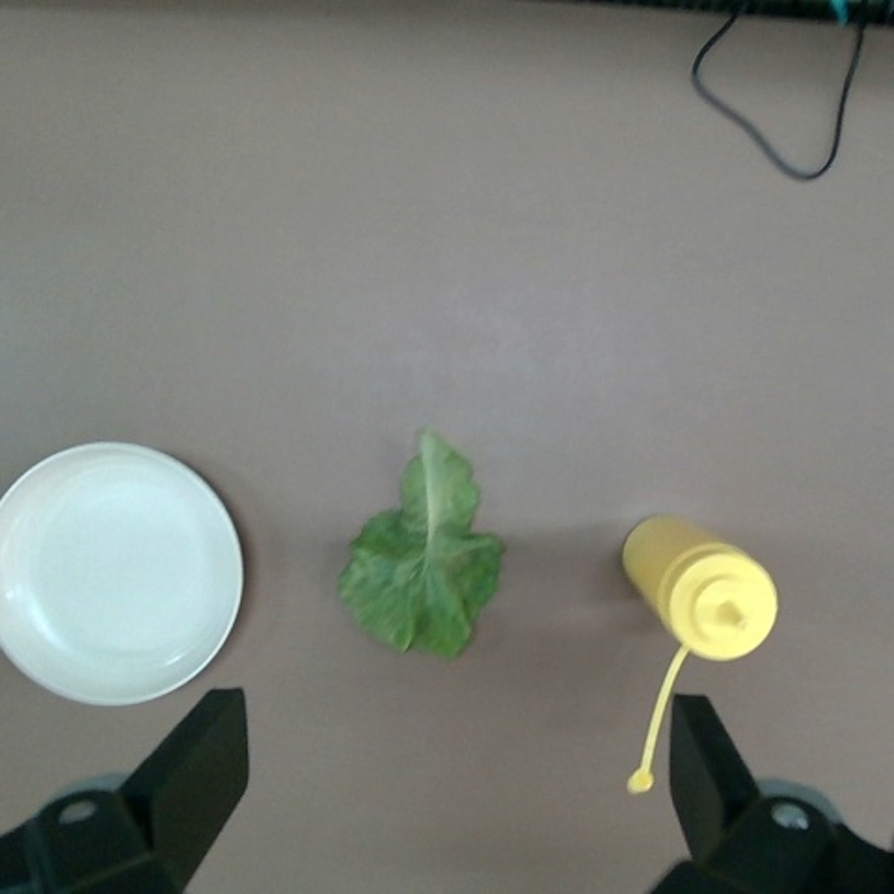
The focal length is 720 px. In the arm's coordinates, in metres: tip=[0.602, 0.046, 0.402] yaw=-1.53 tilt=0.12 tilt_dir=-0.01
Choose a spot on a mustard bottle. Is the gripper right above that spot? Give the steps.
Mustard bottle: pixel (703, 589)
Where the gripper would land: (491, 527)
Gap right in the image ≈ 0.120 m
Gap up in the image ≈ -0.019 m
Image right, in the arm's axes = (cos(yaw), sin(yaw)) = (cos(-1.53), sin(-1.53)) = (0.041, -0.999)
Image up, in the arm's axes = (-sin(yaw), cos(yaw)) = (0.999, 0.041)
Move = gap right * image right + gap up * image up = 0.120 * (0.041, -0.999) + (-0.019) * (0.999, 0.041) = (-0.014, -0.121) m
New position = tip + move = (0.602, 0.046) + (-0.014, -0.121) = (0.588, -0.075) m
Length of the move = sqrt((-0.014)^2 + (-0.121)^2) = 0.122 m
Lined up (within 0.02 m)? 0.122 >= 0.02, so no
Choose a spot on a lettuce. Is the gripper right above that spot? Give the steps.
Lettuce: pixel (419, 559)
Where the gripper would land: (491, 527)
Gap right in the image ≈ -0.055 m
Gap up in the image ≈ -0.022 m
Image right, in the arm's axes = (cos(yaw), sin(yaw)) = (cos(-1.53), sin(-1.53)) = (0.041, -0.999)
Image up, in the arm's axes = (-sin(yaw), cos(yaw)) = (0.999, 0.041)
Move = gap right * image right + gap up * image up = -0.055 * (0.041, -0.999) + (-0.022) * (0.999, 0.041) = (-0.024, 0.054) m
New position = tip + move = (0.602, 0.046) + (-0.024, 0.054) = (0.578, 0.100) m
Length of the move = sqrt((-0.024)^2 + 0.054^2) = 0.059 m
Lined up (within 0.02 m)? 0.059 >= 0.02, so no
